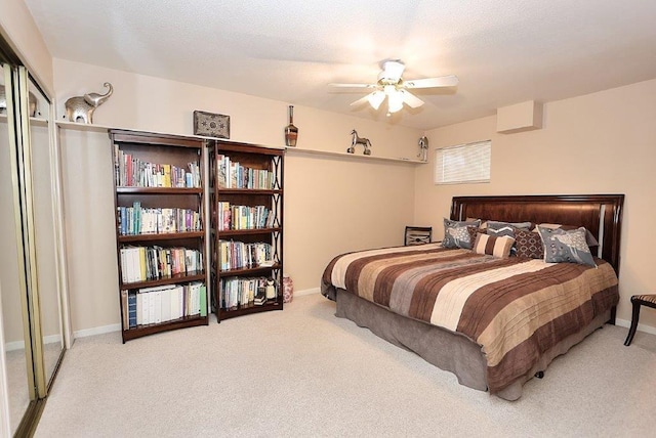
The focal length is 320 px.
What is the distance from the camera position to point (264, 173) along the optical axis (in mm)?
3596

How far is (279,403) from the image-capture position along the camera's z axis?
202 centimetres

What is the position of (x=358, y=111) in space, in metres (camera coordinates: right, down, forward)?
(0.39, -1.39, 4.17)

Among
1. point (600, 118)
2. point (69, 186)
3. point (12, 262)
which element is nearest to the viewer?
point (12, 262)

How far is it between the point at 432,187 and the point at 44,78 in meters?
4.57

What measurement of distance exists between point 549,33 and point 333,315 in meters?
3.01

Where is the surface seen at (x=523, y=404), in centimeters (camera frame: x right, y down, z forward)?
(121, 116, 202)

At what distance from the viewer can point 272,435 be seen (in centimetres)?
176

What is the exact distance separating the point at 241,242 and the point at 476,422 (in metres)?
2.71

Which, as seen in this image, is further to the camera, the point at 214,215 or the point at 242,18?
the point at 214,215

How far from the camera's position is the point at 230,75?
119 inches

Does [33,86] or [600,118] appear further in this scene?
[600,118]

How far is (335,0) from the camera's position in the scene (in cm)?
186

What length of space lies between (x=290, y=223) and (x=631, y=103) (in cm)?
372

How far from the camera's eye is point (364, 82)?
3.16 meters

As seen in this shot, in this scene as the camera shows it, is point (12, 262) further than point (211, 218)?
No

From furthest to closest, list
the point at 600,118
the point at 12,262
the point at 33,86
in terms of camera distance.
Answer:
the point at 600,118 → the point at 33,86 → the point at 12,262

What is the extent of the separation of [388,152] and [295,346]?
10.3 feet

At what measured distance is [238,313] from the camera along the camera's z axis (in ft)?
11.1

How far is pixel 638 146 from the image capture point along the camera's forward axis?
313 cm

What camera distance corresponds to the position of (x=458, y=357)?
89.6 inches

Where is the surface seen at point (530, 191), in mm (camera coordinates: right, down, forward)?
(2443, -328, 3920)

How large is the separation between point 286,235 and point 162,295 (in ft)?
5.01
